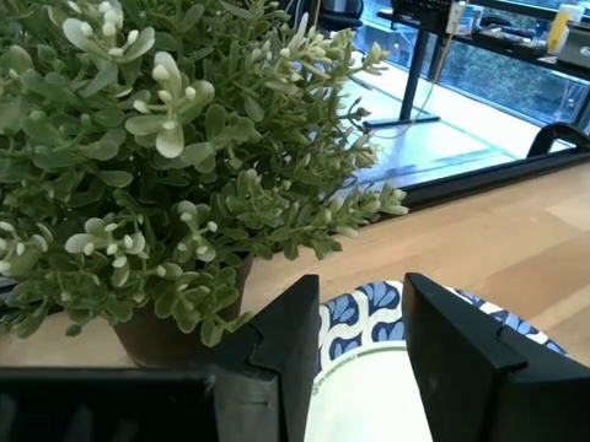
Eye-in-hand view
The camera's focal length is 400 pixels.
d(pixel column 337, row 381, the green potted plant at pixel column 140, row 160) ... 161 mm
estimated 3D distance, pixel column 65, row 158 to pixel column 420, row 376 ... 99 mm
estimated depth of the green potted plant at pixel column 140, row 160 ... 121 mm
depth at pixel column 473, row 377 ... 65 mm
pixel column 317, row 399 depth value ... 210 mm
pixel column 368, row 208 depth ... 154 mm
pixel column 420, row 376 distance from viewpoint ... 89 mm
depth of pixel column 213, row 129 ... 115 mm
